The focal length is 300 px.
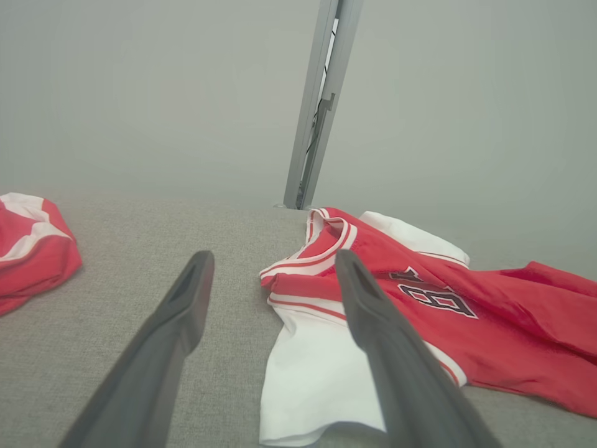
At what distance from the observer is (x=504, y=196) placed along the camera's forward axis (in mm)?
793

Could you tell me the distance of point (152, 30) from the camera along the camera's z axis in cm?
54.5

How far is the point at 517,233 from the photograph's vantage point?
2.776 ft

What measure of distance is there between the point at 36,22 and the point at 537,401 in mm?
870

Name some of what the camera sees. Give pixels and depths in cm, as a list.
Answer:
- garment [479, 322]: 27.9 cm

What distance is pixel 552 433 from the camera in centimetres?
20.5

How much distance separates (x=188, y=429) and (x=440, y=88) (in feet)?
2.395

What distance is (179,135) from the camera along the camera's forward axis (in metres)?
0.644

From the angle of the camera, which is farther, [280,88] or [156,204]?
[280,88]

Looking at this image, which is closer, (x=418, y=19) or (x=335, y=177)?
(x=418, y=19)

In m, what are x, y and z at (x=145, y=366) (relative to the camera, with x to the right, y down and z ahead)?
(-0.032, 0.030, 0.061)

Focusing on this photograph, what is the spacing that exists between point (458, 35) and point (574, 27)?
23.8 cm

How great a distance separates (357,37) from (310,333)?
1.930ft

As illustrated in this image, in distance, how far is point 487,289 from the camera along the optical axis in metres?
0.282

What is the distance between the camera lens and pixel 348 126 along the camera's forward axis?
2.245ft

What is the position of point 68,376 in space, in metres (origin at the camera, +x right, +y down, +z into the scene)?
(-0.142, 0.094, 0.172)

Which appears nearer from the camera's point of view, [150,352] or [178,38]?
[150,352]

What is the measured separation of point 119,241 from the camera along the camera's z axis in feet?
0.979
